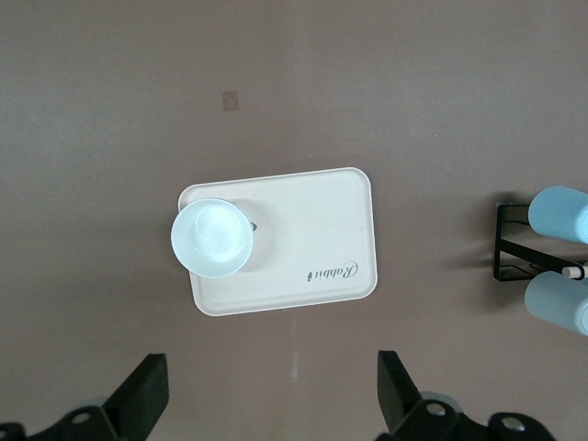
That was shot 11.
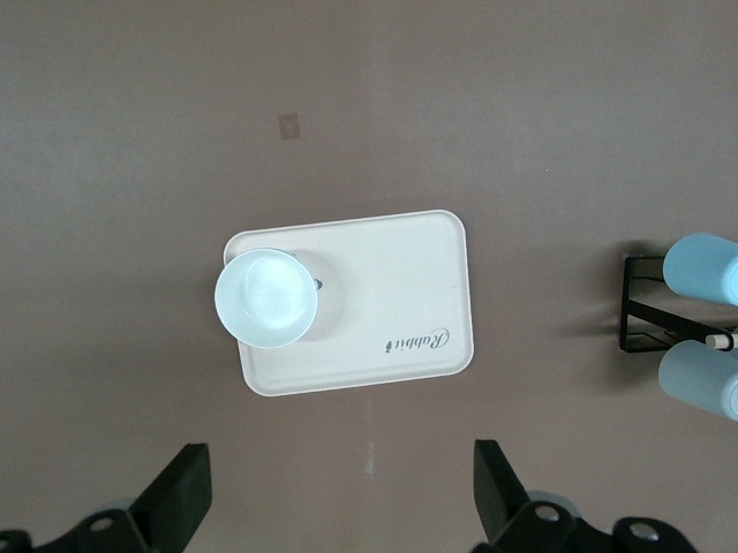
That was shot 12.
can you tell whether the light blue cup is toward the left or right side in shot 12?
right
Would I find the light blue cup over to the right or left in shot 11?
right
